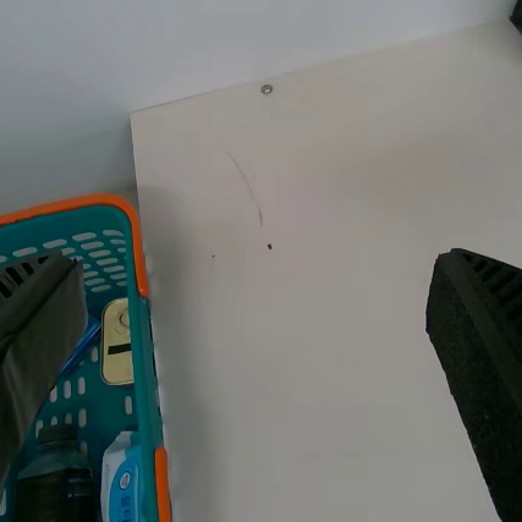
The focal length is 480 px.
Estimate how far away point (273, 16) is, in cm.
51.4
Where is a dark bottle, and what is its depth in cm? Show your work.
Pixel: (55, 485)
Opposite edges: (20, 472), (91, 472)
Span in the image = 91 - 20 = 71 px
Physical span ~ 6.9 cm
Depth = focal length * physical span / span in the image = 480 * 6.9 / 71 = 46.6 cm
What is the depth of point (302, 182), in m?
0.513
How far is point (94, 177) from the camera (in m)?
0.655
